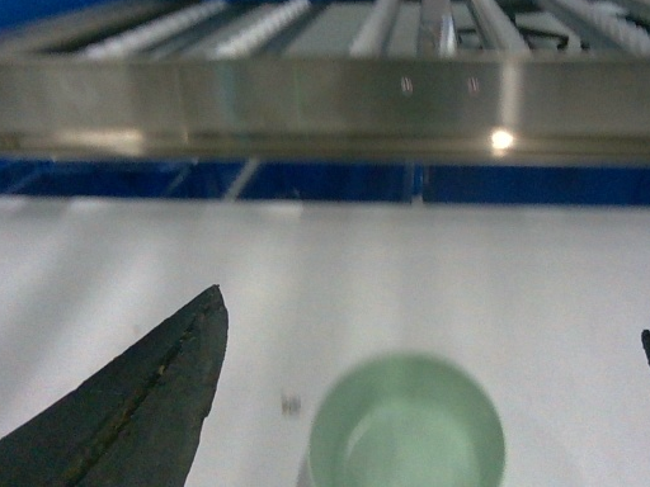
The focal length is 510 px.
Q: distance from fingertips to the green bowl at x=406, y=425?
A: 29 centimeters
